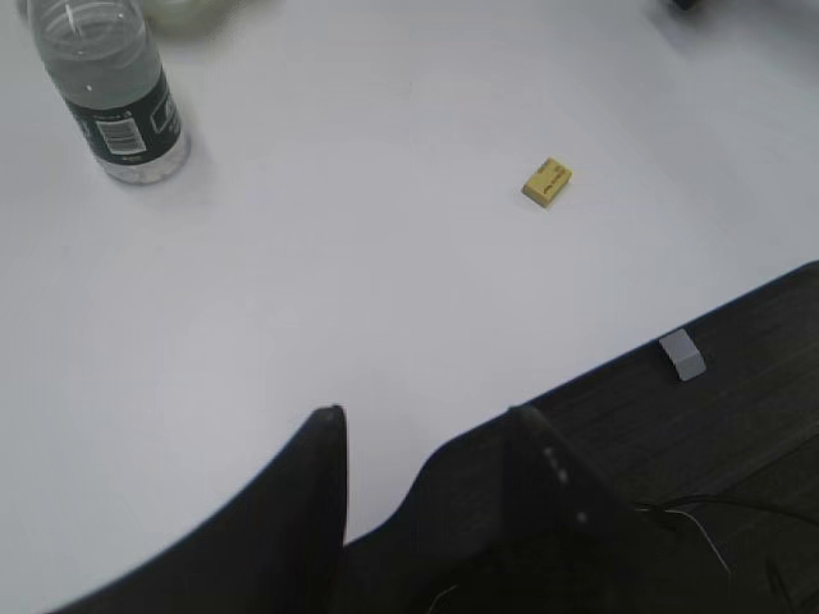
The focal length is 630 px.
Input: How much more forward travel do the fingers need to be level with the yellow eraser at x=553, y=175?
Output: 34.7 centimetres ahead.
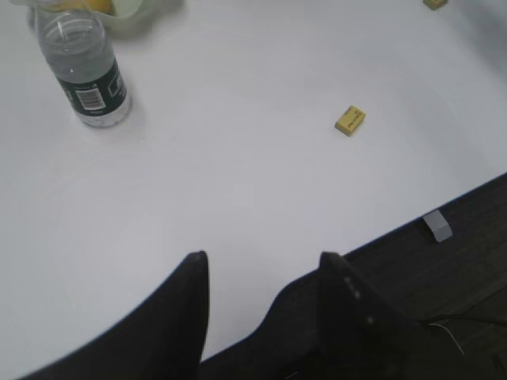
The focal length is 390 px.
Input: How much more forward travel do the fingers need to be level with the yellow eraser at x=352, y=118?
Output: 34.2 centimetres ahead.
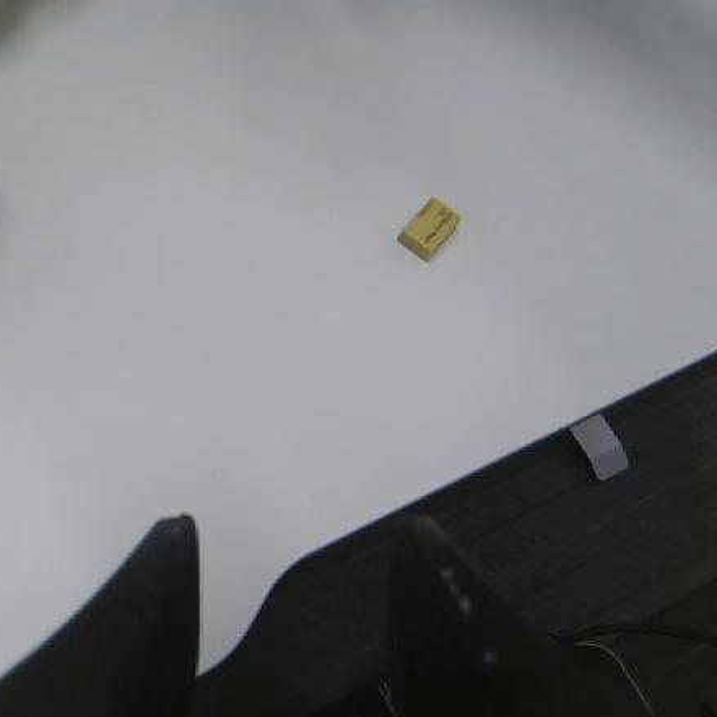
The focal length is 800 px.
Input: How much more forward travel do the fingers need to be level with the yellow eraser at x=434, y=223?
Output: 34.7 centimetres ahead.
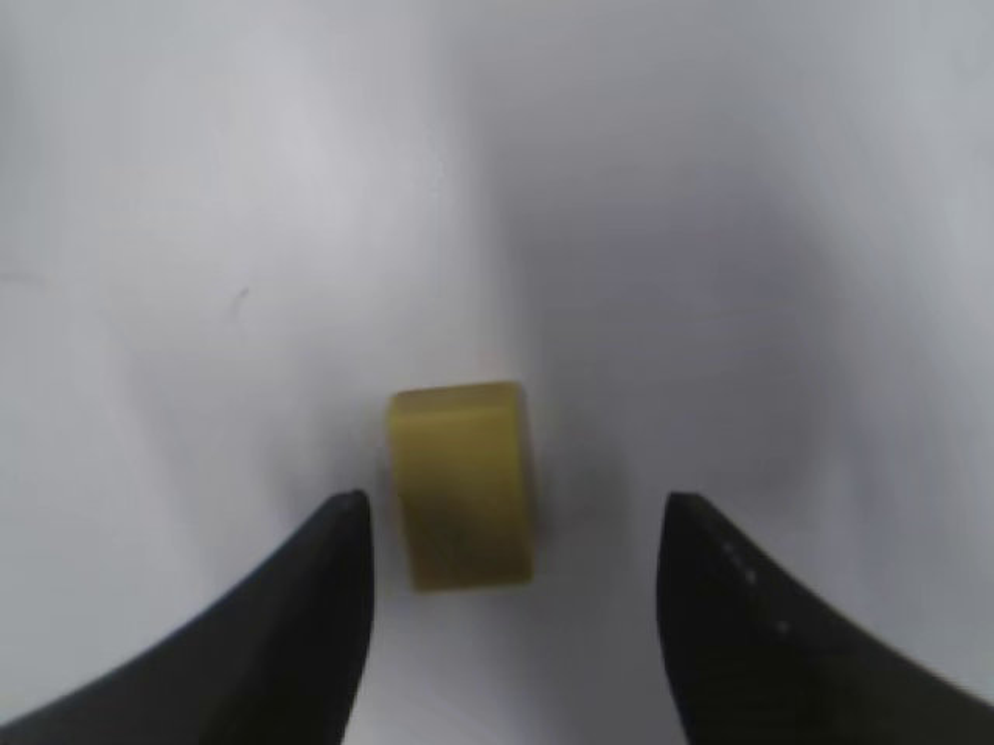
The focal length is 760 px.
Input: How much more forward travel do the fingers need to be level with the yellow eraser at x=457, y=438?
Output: 1.1 centimetres ahead.
